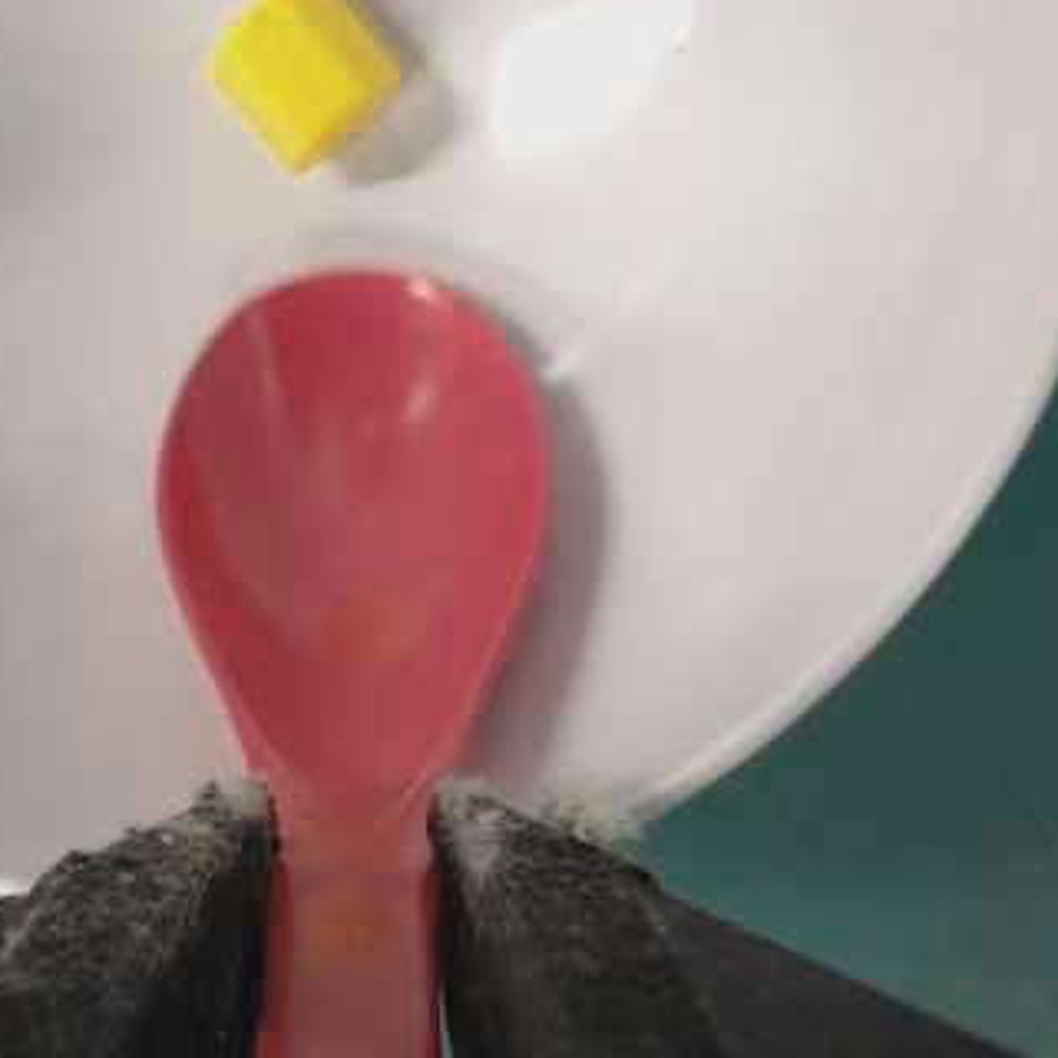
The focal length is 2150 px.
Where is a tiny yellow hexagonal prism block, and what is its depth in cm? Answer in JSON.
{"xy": [302, 61], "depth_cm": 22.3}
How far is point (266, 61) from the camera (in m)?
0.224
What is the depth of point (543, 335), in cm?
23.2
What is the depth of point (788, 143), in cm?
21.4
